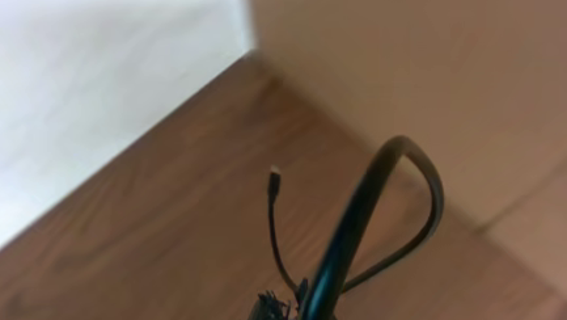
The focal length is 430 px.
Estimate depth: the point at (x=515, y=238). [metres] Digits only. 0.483
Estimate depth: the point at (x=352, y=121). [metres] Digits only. 0.580
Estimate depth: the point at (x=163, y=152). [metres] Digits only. 0.595
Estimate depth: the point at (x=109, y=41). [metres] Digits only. 0.464
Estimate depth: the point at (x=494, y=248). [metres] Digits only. 0.512
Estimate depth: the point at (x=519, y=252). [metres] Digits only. 0.494
